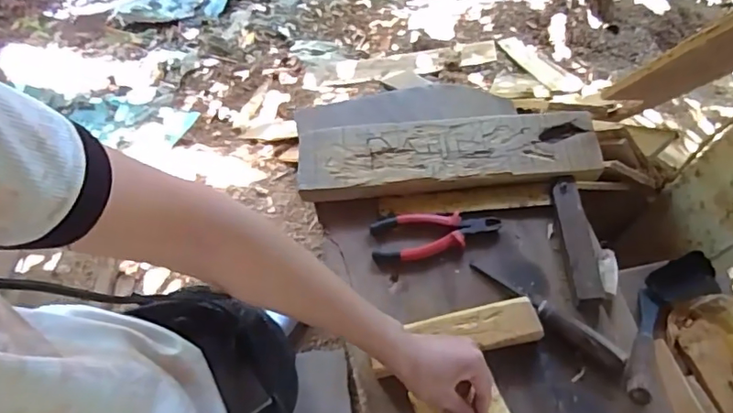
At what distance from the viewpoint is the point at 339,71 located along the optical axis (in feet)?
9.17

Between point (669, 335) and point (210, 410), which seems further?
point (669, 335)

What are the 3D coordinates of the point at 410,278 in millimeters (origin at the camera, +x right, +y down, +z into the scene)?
(64, 101, 752)

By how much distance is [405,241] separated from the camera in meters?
0.77

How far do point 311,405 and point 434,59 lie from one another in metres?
1.87

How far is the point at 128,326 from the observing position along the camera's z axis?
20.07 inches

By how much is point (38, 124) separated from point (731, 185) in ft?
2.72

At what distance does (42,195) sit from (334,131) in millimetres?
524

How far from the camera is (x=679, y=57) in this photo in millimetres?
835

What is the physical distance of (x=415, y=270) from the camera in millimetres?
754

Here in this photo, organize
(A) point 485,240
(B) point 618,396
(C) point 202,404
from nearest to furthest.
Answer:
(C) point 202,404 < (B) point 618,396 < (A) point 485,240

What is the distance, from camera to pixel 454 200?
31.46 inches

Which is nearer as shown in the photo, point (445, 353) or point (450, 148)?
point (445, 353)

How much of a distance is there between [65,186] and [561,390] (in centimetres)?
58.9

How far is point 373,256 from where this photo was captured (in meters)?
0.76

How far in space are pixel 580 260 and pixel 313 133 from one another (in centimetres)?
43.2

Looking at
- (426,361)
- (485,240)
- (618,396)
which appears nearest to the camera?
(426,361)

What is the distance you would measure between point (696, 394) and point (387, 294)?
0.46 meters

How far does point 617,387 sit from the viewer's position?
2.173ft

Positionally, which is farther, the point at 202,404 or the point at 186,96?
the point at 186,96

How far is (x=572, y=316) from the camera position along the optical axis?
0.70m

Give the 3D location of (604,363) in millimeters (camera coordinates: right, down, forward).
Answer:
(310, 203, 666)

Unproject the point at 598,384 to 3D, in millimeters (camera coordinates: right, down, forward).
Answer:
(301, 229, 664)
